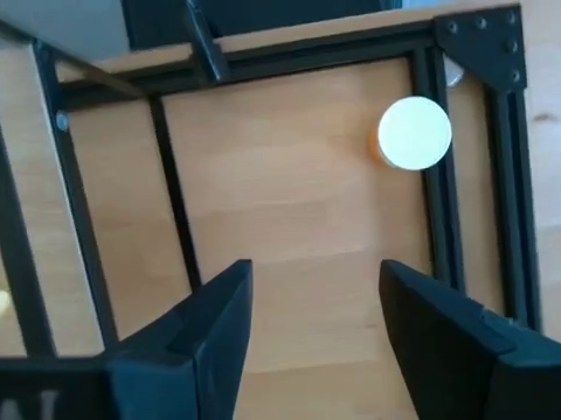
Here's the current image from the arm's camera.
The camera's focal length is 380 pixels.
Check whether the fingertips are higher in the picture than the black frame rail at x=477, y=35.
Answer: No
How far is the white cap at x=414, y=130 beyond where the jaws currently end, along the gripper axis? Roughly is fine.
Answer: 14 cm
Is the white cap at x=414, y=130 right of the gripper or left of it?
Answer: Right
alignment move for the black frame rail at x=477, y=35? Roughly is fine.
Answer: Right 12 cm, up 8 cm
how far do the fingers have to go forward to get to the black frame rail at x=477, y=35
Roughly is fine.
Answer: 19 cm
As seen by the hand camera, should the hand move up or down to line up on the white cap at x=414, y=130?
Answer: Up
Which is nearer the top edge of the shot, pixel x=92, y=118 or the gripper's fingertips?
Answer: Pixel x=92, y=118
